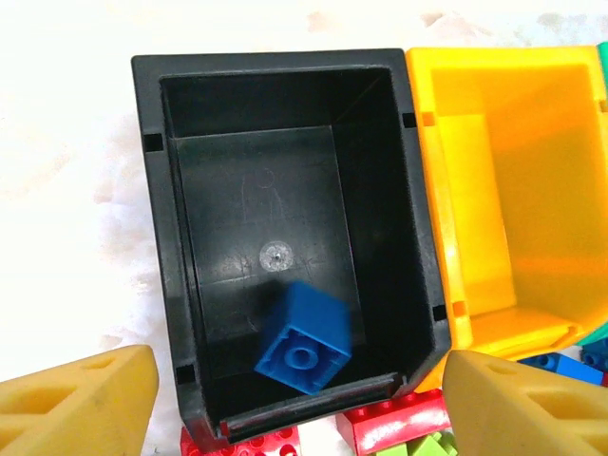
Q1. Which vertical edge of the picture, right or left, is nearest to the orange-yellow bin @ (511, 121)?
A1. Right

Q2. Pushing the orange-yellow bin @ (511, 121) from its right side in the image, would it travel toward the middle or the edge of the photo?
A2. The middle

